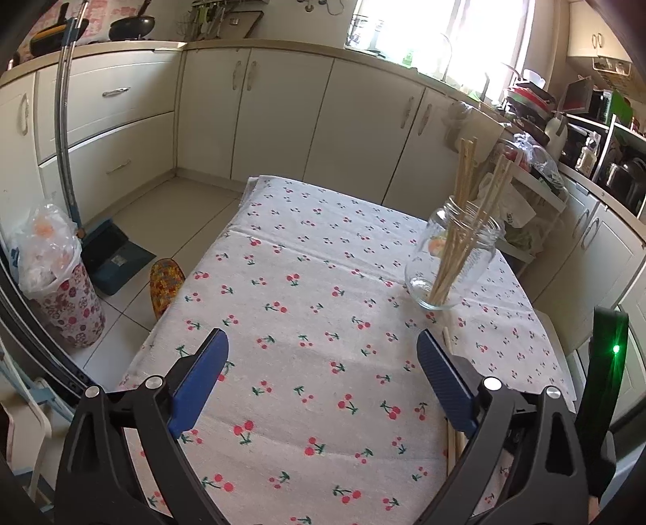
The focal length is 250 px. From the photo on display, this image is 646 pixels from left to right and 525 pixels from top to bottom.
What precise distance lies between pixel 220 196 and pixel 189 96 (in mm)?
568

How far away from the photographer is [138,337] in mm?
534

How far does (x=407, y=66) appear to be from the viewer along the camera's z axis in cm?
106.1

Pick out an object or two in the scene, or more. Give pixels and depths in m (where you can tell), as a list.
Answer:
- cherry-print tablecloth (315,283): 0.256 m
- loose chopsticks (446,334): 0.243 m
- lined flowered bin (60,291)
- clear glass jar (452,263)
- blue dustpan (108,258): 0.587 m

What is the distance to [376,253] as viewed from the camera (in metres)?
0.327

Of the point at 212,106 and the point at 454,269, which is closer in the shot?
the point at 454,269

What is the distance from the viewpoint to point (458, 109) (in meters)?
0.702

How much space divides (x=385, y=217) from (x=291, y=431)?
0.364 metres

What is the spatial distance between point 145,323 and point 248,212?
1.767 ft

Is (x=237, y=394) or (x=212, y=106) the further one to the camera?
(x=212, y=106)

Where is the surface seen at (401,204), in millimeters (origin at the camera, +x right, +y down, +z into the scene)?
(357, -262, 1054)

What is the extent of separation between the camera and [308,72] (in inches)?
31.01

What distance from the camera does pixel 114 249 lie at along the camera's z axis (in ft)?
1.895

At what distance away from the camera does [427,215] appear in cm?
104.6

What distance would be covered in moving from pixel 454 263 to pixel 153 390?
263 mm

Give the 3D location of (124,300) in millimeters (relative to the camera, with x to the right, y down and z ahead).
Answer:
(-619, 118, 595)

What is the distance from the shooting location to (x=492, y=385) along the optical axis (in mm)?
62

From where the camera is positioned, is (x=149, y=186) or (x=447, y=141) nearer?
(x=447, y=141)
